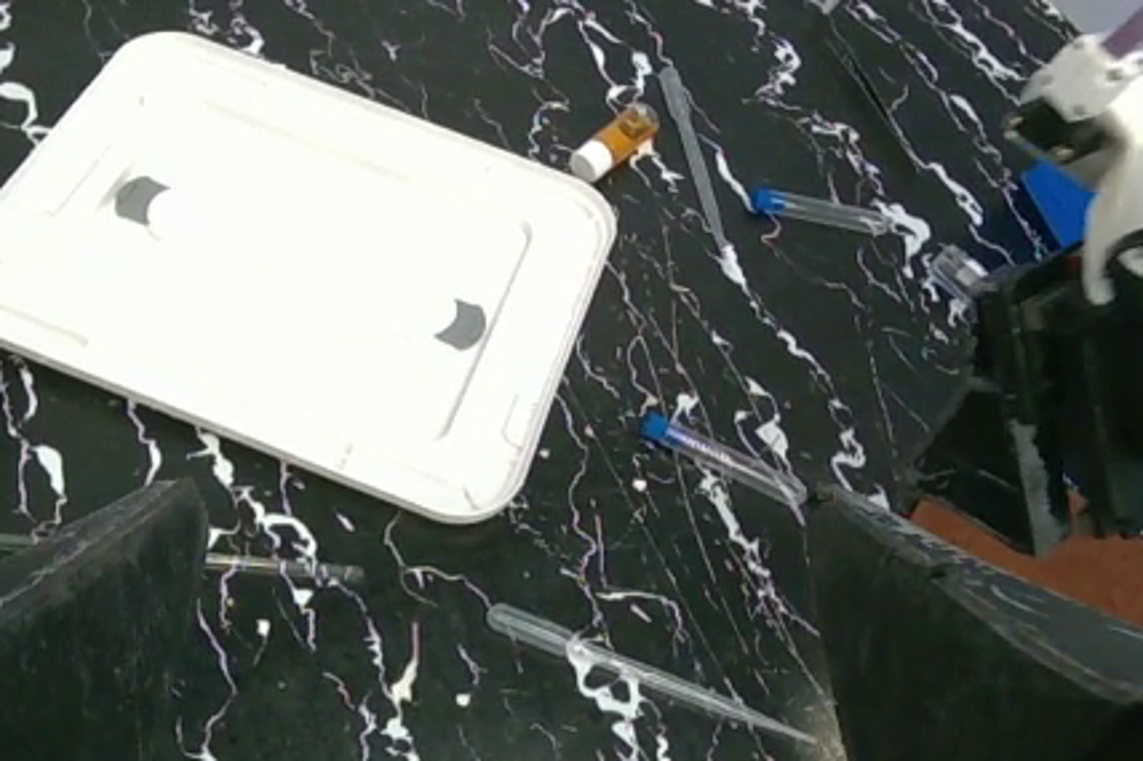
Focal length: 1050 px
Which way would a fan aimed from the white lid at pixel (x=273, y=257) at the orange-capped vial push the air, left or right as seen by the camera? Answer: Right.
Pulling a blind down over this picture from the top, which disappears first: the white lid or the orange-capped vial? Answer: The orange-capped vial.
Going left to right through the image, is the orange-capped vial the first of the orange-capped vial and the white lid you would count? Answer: No.
